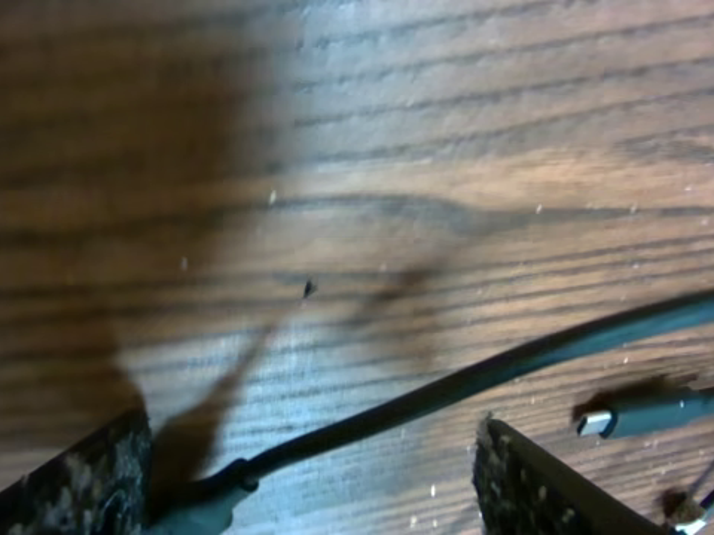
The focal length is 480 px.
From the viewpoint of this photo, point (580,427) is 5.1 in away.
From the viewpoint of this photo, point (659,83) is 3.9 in away.
From the viewpoint of this photo, point (619,189) is 4.2 in away.
